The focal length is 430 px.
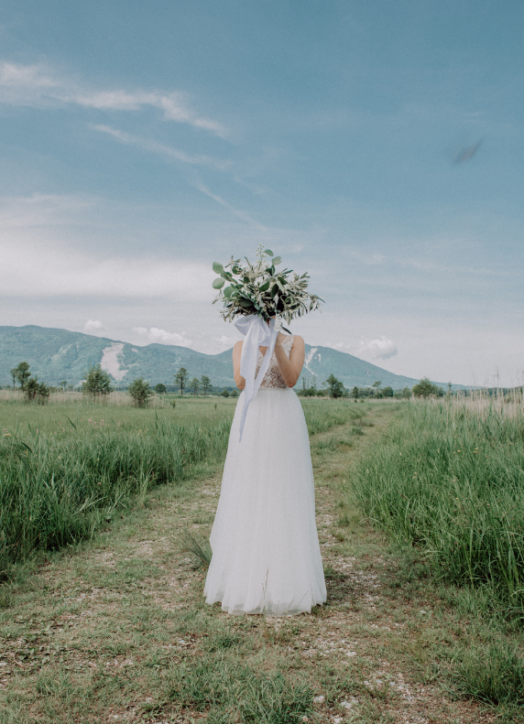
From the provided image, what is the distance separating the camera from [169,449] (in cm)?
959

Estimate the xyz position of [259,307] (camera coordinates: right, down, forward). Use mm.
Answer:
(-19, -458, 3674)

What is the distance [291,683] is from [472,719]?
1062mm

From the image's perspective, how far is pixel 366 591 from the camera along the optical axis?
423cm

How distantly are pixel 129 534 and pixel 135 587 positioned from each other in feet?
5.44

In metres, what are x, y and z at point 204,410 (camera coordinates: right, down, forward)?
(-3.18, 2.69, 24.08)

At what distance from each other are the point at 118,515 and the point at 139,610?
9.83ft

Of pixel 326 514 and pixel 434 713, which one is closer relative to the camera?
pixel 434 713

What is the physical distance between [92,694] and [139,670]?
0.31 metres

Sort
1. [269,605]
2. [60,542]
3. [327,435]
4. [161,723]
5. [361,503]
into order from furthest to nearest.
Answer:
[327,435] > [361,503] > [60,542] > [269,605] > [161,723]

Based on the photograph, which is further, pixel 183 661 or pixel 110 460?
pixel 110 460

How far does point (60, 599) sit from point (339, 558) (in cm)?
302

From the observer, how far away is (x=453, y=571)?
419cm

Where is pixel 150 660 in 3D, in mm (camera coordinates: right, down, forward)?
(-782, 2097, 3047)

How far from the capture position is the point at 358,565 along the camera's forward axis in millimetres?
4902

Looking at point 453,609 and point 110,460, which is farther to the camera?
point 110,460

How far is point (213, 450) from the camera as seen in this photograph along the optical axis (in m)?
11.1

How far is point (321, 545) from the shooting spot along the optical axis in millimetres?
5629

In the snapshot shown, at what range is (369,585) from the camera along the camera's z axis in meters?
4.37

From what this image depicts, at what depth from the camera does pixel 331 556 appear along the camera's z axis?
17.3 feet

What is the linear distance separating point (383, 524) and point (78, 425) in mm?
9528

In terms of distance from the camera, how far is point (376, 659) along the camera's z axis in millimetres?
3088

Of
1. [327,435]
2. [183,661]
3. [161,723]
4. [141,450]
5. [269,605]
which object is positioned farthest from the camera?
[327,435]
